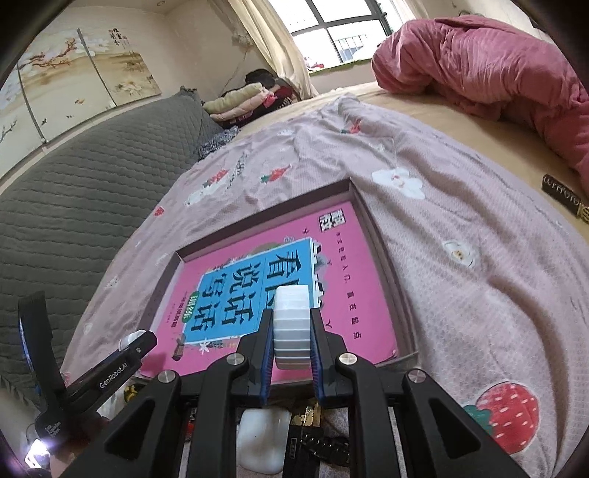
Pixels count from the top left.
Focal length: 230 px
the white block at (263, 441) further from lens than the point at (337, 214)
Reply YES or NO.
NO
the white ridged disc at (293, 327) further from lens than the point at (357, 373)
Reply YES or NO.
YES
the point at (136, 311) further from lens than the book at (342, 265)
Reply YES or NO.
YES
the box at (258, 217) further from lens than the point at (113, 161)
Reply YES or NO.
NO
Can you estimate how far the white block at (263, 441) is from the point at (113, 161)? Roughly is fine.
about 1.10 metres
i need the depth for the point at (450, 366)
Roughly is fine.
about 0.11 metres
